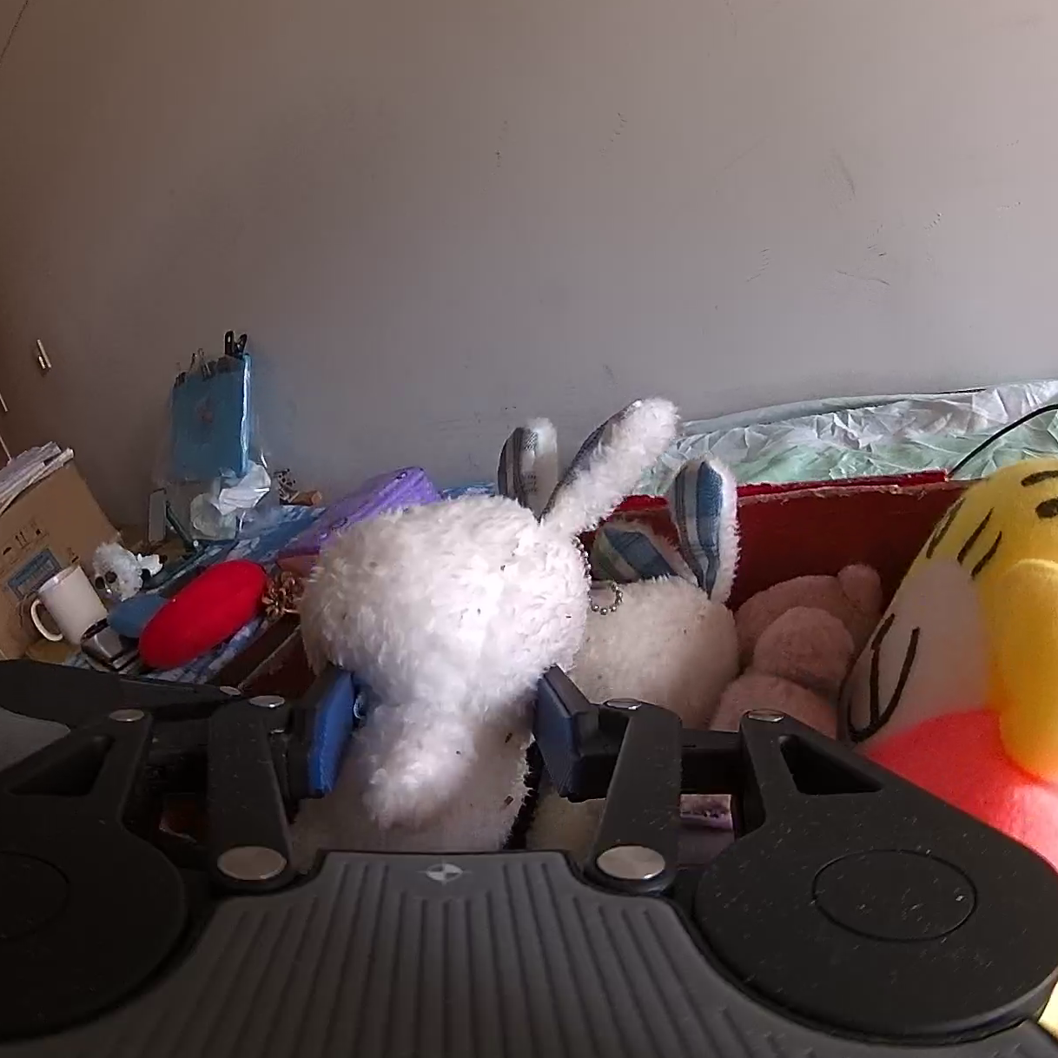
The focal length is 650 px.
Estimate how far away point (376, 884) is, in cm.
5.3
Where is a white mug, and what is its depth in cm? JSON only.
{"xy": [72, 601], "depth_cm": 82.4}
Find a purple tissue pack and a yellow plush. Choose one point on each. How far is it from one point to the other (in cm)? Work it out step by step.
Purple tissue pack: at (405, 487), depth ≈ 65.7 cm
Yellow plush: at (994, 679), depth ≈ 9.6 cm
Offset in the image plane ≈ 16.9 cm
Depth offset = 65.7 - 9.6 = 56.1 cm
Distance = sqrt(offset in the image plane^2 + depth offset^2) = sqrt(16.9^2 + 56.1^2) = 58.6 cm
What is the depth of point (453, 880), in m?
0.053
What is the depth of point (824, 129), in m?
0.421
